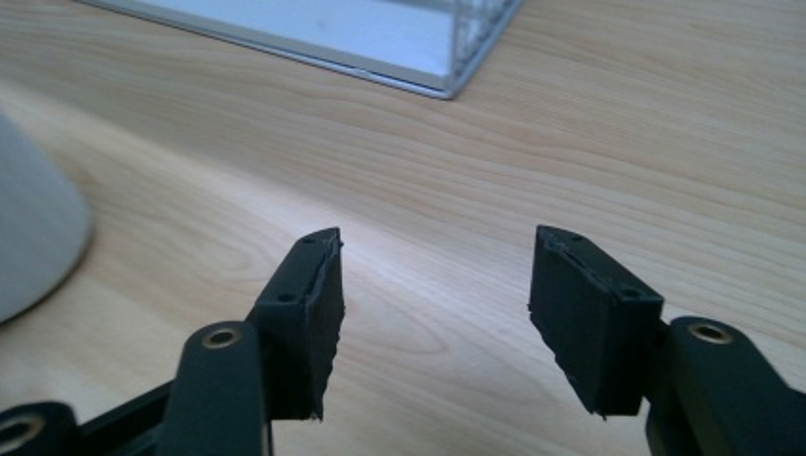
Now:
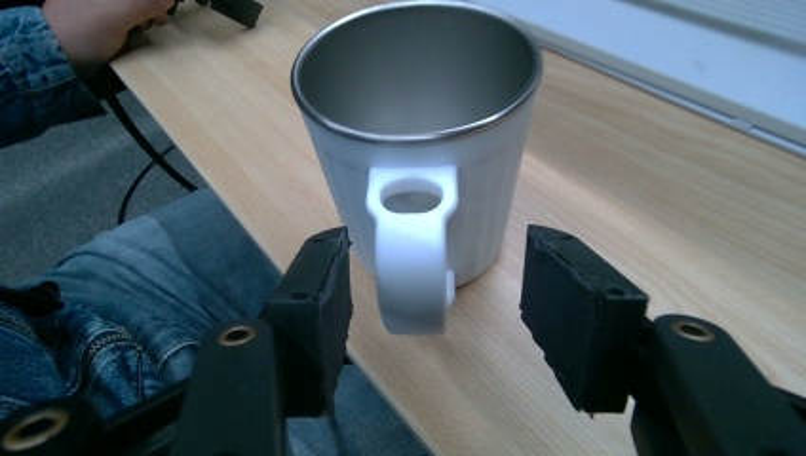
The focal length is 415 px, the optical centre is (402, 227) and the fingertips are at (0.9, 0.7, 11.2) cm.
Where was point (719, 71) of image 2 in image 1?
[340, 27]
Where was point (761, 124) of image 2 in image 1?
[375, 69]
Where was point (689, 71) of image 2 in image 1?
[313, 30]
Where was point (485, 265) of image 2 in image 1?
[59, 276]
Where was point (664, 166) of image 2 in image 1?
[291, 125]
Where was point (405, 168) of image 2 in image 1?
out of view
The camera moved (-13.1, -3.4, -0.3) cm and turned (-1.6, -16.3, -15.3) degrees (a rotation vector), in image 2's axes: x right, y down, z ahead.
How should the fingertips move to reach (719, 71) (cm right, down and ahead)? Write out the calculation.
In image 1: (340, 27)
Lens distortion: small
Corrected for the turn = (340, 27) rotated by (1.6, 16.3, 15.3) degrees = (516, 16)
Shift in x = 516 - 719 = -203 px
Pixels from centre = 516 - 402 = 114 px
Depth = (focal length * move right - pixels from centre * move ahead) / shift = (415 * (-13.1) - 114 * (-0.3)) / (-203) = (-5436.5 - (-34.2)) / (-203) = -5402.3 / (-203) = 26.6 cm
Right of the camera ~ 20.6 cm
Down from the camera ~ -10.2 cm
From the fingertips = (right, down, depth) - fingertips = (20.6, -10.2, 26.6) - (0.9, 0.7, 11.2) = (19.7, -10.9, 15.4) cm
Between the fingers? no
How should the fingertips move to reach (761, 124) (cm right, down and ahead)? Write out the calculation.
In image 1: (375, 69)
Lens distortion: small
Corrected for the turn = (375, 69) rotated by (1.6, 16.3, 15.3) degrees = (541, 64)
Shift in x = 541 - 761 = -220 px
Pixels from centre = 541 - 402 = 139 px
Depth = (focal length * move right - pixels from centre * move ahead) / shift = (415 * (-13.1) - 139 * (-0.3)) / (-220) = (-5436.5 - (-41.7)) / (-220) = -5394.8 / (-220) = 24.5 cm
Right of the camera ~ 21.4 cm
Down from the camera ~ -6.2 cm
From the fingertips = (right, down, depth) - fingertips = (21.4, -6.2, 24.5) - (0.9, 0.7, 11.2) = (20.5, -6.9, 13.3) cm
Between the fingers? no
